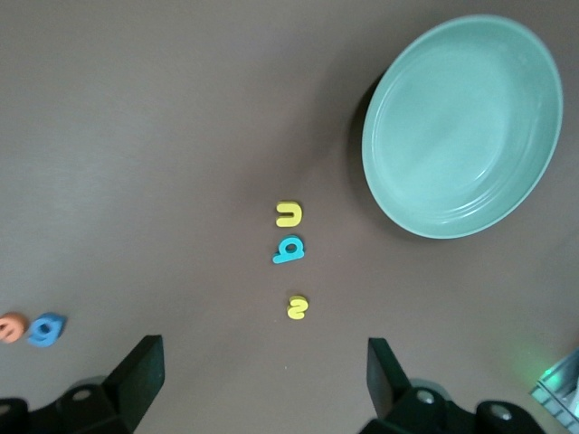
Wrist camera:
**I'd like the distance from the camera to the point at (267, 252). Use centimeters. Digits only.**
35.6

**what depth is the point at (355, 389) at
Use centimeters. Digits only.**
43.7

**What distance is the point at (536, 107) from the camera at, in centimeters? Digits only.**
33.6

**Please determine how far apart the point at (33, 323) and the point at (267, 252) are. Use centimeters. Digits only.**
23.5

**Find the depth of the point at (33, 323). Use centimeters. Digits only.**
33.4

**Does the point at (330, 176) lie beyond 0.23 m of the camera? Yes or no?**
yes

